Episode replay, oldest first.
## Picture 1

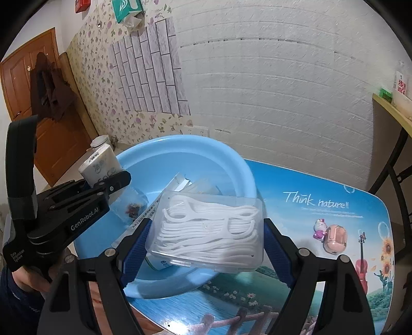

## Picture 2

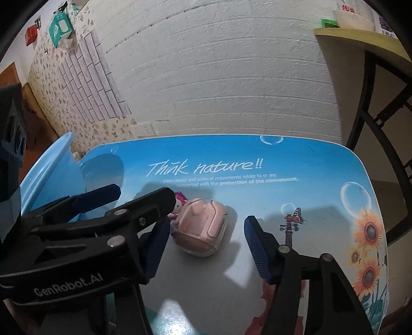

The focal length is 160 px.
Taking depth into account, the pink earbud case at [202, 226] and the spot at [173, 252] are 1.7 inches apart.
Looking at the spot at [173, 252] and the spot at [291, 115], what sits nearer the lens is the spot at [173, 252].
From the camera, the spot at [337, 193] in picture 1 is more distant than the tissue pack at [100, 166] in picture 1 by 3.9 inches.
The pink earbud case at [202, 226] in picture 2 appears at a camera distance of 4.5 inches.
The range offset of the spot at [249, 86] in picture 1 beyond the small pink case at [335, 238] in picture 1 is 16.5 inches.
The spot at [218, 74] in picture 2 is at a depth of 19.5 inches.
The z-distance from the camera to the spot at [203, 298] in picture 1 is 6.3 inches.
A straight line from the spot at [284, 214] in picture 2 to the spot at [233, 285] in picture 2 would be 3.0 inches long.
